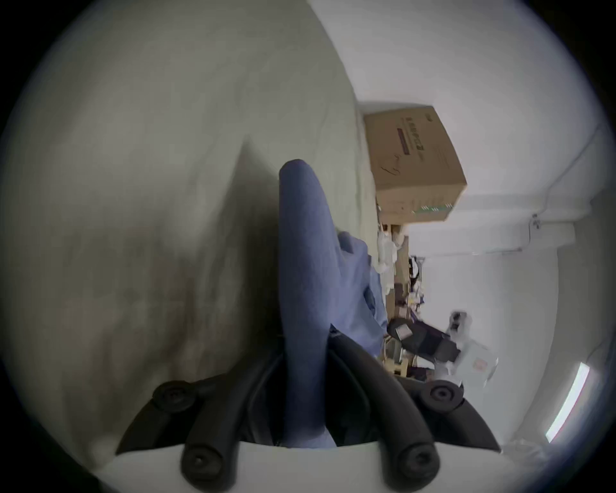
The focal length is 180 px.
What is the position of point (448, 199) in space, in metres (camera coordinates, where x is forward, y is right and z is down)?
(0.797, 0.774, -0.266)

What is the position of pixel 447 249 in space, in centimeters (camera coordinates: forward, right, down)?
(255.1, 238.1, 4.3)

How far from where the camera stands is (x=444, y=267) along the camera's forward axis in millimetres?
2542

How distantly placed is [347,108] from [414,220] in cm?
102.1

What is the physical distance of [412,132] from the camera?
2.636 ft

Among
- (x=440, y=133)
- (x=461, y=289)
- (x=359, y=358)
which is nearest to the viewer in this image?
(x=359, y=358)

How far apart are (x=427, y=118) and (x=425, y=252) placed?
249.4cm

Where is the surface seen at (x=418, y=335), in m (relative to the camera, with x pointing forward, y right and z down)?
(0.220, 0.165, 0.132)

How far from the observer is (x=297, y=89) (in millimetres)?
139

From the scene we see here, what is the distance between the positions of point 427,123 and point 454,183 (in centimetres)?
43.7

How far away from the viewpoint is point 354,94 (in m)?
0.72

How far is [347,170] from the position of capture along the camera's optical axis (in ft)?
0.94

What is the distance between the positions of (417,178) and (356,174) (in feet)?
2.04

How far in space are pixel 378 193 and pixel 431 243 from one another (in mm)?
2548

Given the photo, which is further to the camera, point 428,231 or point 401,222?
point 428,231

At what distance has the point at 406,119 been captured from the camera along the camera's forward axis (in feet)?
2.72

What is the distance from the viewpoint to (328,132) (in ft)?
0.69

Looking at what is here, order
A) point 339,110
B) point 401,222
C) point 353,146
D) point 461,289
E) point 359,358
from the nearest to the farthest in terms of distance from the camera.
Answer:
1. point 359,358
2. point 339,110
3. point 353,146
4. point 401,222
5. point 461,289

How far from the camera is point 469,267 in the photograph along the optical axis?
231.3cm

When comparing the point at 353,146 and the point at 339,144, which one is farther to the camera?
the point at 353,146

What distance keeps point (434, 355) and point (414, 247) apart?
10.140ft

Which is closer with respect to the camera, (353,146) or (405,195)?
(353,146)

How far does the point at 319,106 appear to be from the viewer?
0.617 feet
